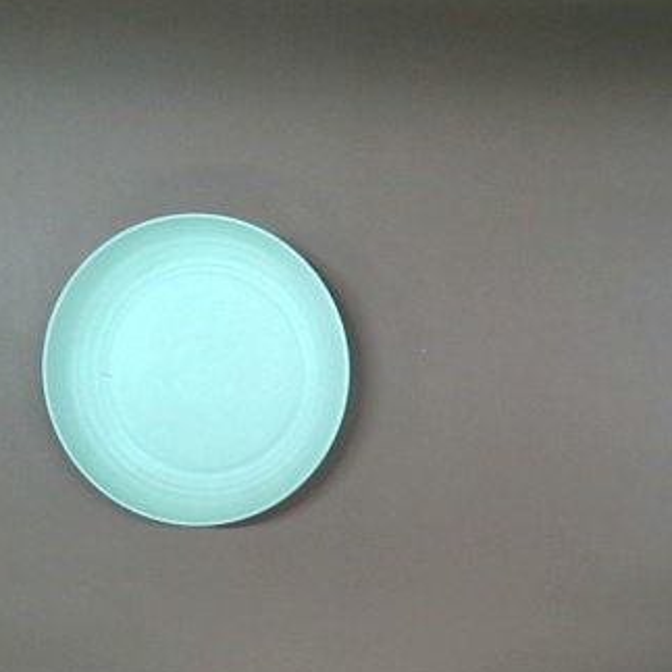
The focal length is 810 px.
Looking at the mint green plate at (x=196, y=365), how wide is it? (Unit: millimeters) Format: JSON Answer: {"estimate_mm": 227}
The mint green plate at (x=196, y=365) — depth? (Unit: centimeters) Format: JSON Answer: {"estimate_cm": 60.5}
